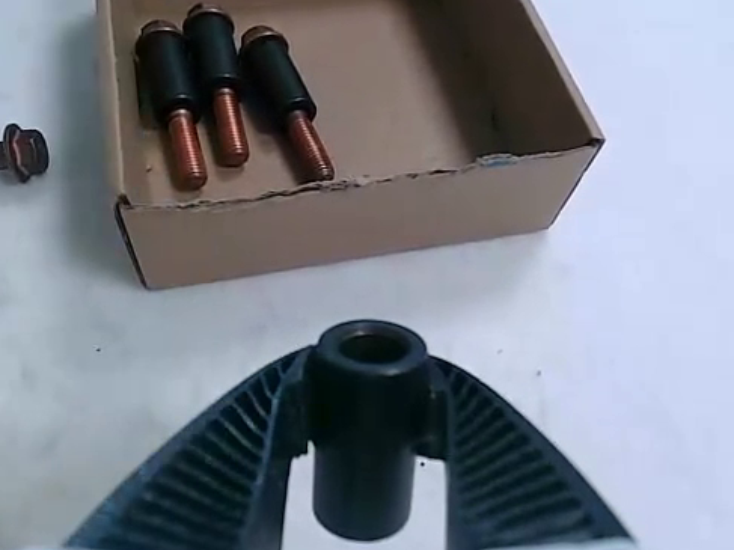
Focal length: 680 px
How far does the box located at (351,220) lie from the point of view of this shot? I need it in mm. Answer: 216 millimetres
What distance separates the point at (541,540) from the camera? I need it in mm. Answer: 84 millimetres
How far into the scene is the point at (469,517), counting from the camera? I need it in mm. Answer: 88 millimetres
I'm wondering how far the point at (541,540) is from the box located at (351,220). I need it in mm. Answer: 144 millimetres
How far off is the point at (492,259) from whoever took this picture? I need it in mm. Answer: 249 millimetres
